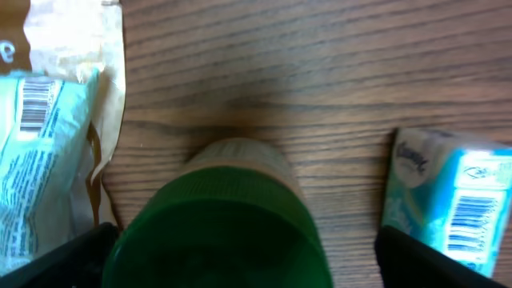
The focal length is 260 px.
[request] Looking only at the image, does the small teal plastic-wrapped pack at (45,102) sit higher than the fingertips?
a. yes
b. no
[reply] a. yes
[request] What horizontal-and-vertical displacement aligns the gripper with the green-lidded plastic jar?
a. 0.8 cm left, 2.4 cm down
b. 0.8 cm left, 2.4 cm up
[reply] b. 0.8 cm left, 2.4 cm up
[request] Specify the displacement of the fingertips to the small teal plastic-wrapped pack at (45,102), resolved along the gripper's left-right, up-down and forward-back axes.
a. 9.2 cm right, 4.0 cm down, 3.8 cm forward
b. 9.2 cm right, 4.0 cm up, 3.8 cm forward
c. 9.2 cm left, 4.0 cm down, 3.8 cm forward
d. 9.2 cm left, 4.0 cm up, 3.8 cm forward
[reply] d. 9.2 cm left, 4.0 cm up, 3.8 cm forward
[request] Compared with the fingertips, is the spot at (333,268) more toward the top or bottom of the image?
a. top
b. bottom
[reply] b. bottom
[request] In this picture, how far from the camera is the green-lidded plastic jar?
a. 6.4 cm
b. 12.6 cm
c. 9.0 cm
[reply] a. 6.4 cm
